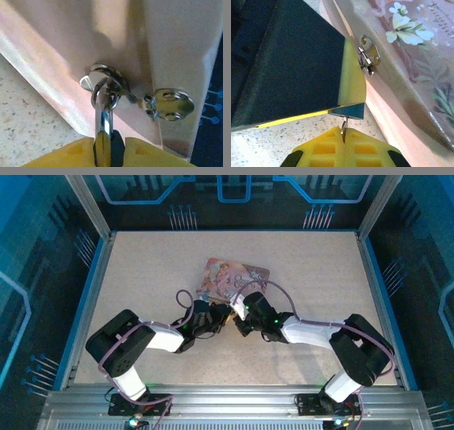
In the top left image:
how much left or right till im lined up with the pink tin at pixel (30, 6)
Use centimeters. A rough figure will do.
3 left

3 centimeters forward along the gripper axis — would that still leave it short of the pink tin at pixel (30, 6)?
nope

